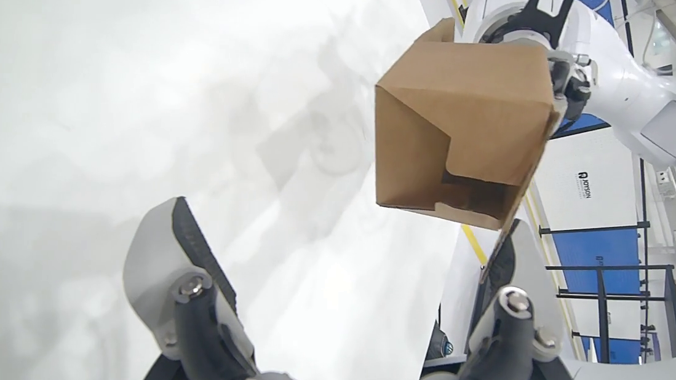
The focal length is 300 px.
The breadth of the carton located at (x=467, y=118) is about 81 mm.
